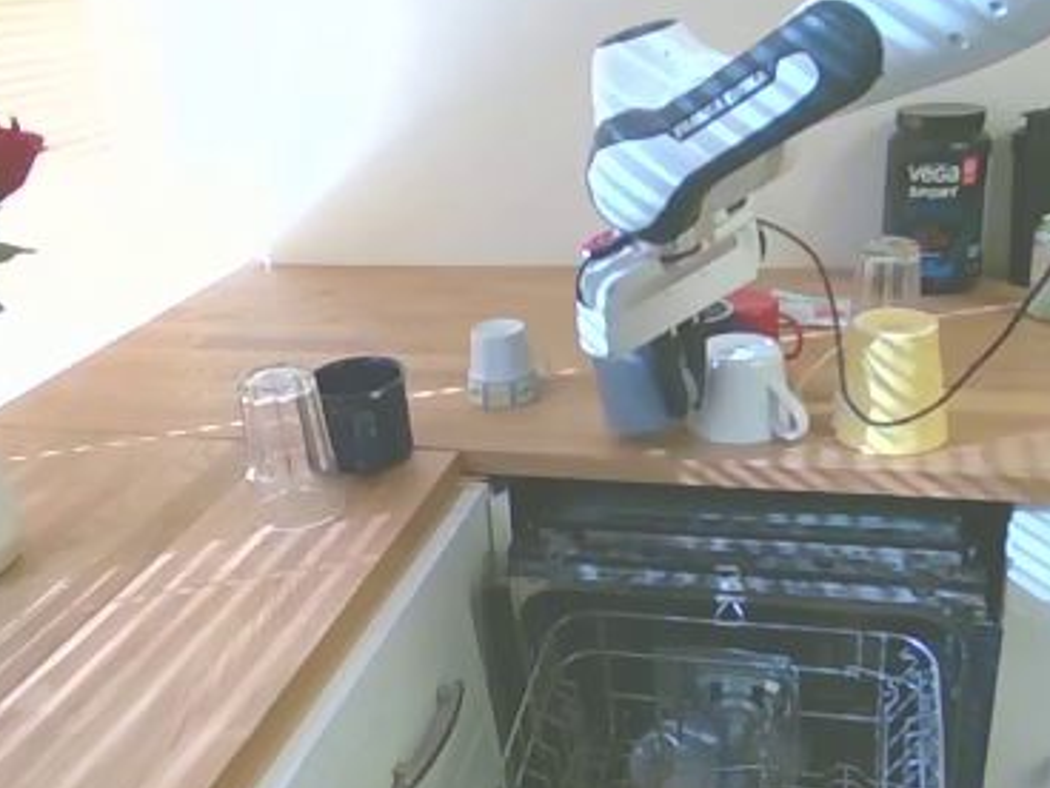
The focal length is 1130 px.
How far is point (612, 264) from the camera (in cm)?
94.9
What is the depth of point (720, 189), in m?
0.81
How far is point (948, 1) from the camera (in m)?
0.62
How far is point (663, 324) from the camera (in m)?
0.99
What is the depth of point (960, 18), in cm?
62.7
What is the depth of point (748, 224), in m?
1.01
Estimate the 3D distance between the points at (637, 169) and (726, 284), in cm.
26.6
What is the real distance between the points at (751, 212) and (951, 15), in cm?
38.1
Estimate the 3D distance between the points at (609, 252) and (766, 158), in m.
0.16
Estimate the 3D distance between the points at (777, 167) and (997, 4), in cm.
25.3
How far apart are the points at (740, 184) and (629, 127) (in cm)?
10.1
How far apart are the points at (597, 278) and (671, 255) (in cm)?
7.2
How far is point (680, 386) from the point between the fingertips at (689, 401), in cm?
2.7
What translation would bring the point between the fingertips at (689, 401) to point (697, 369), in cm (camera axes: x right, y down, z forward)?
0.4, -2.9, -2.4
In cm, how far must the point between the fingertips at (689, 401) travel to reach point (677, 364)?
5.7
